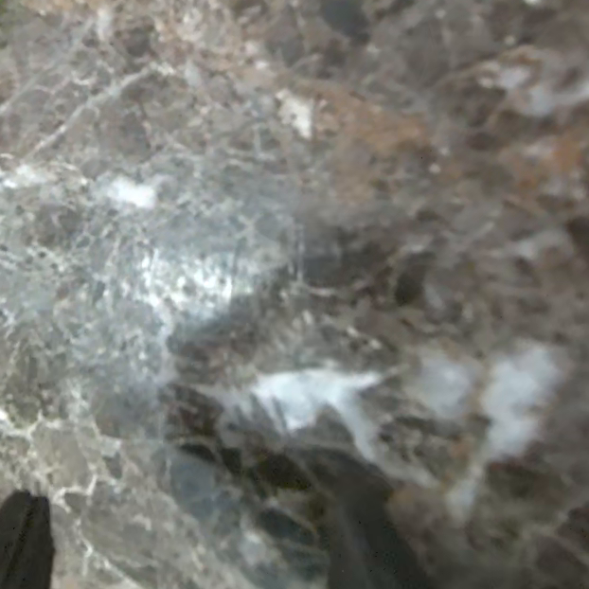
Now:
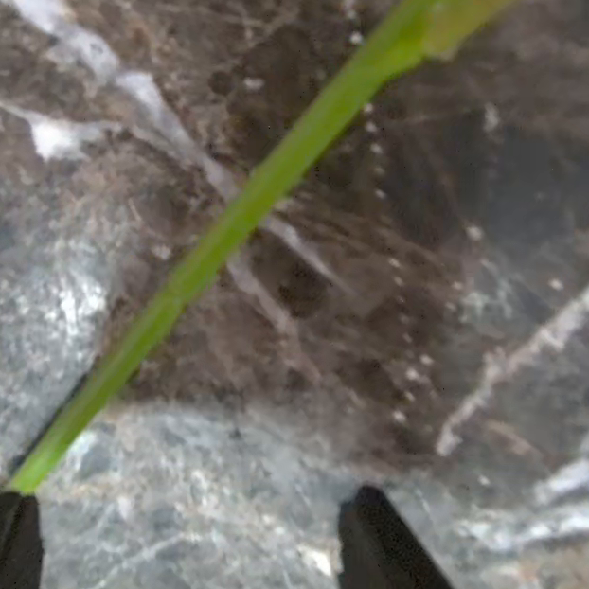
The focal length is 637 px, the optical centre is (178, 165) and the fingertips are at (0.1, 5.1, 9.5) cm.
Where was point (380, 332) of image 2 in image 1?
out of view
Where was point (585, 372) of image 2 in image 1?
out of view
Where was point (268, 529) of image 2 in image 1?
[249, 63]
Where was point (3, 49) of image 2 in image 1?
out of view
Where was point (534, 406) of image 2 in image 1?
out of view
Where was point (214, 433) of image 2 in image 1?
out of view
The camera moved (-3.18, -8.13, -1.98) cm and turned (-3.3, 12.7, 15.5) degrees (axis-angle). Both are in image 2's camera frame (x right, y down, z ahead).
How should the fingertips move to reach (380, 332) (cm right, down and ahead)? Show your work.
In image 1: out of view, so can't triangulate
Estimated depth ~ 10.0 cm
Right of the camera = (x - centre x) * depth / focal length = (380 - 178) * 10.0 / 637 = 3.2 cm
Down from the camera = (y - centre y) * depth / focal length = (332 - 165) * 10.0 / 637 = 2.6 cm
From the fingertips = (right, down, depth) - fingertips = (3.2, 2.6, 10.0) - (0.1, 5.1, 9.5) = (3.1, -2.5, 0.5) cm
Would closing now pinch that exact spot? no
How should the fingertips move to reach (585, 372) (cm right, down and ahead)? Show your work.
In image 1: out of view, so can't triangulate
Estimated depth ~ 9.6 cm
Right of the camera ~ 6.2 cm
Down from the camera ~ 2.9 cm
From the fingertips = (right, down, depth) - fingertips = (6.2, 2.9, 9.6) - (0.1, 5.1, 9.5) = (6.1, -2.2, 0.1) cm
Would closing now pinch that exact spot? no
